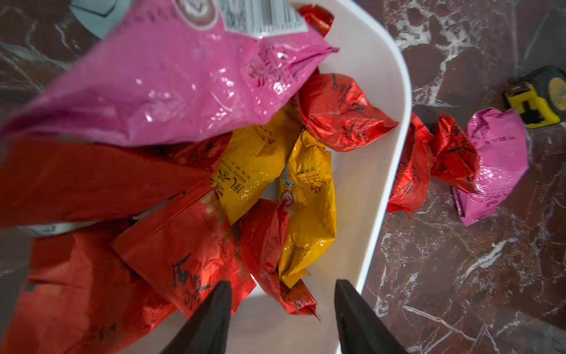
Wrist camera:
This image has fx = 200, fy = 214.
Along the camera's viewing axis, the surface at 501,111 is 0.28 metres out.
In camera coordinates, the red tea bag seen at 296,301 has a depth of 0.12 metres.
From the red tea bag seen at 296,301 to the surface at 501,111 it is 0.37 metres.
